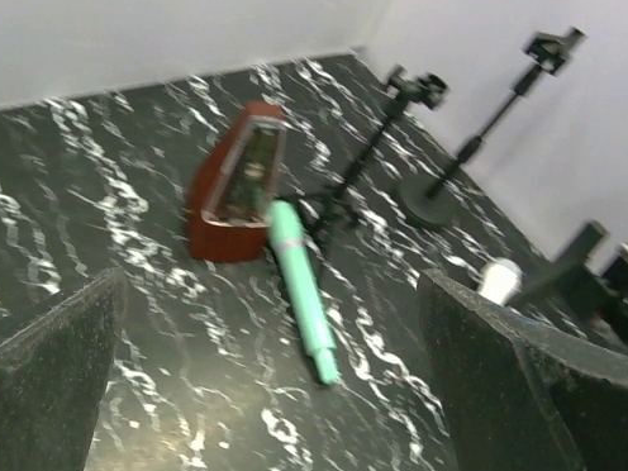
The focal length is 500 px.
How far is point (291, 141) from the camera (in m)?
0.795
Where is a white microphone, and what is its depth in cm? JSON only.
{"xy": [500, 277], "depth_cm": 70.5}
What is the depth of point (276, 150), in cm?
52.5
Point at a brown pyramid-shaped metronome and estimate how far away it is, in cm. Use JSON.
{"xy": [238, 181], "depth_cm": 54.2}
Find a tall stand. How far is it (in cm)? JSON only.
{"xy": [489, 128], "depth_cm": 67.9}
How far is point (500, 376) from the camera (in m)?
0.096
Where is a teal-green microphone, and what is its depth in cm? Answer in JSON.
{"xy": [301, 288], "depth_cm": 59.7}
